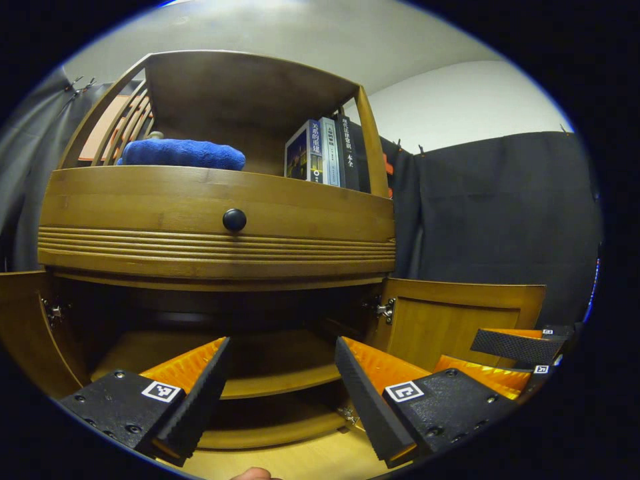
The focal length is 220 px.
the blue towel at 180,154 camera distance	20.3 cm.
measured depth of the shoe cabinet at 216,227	20.7 cm.
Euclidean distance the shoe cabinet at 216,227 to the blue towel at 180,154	12.3 cm.
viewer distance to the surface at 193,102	40.6 cm.
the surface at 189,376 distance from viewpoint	6.9 cm.
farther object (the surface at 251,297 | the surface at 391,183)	The surface at 391,183.
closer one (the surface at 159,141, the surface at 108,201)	The surface at 108,201.
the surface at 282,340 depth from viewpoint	47.2 cm.
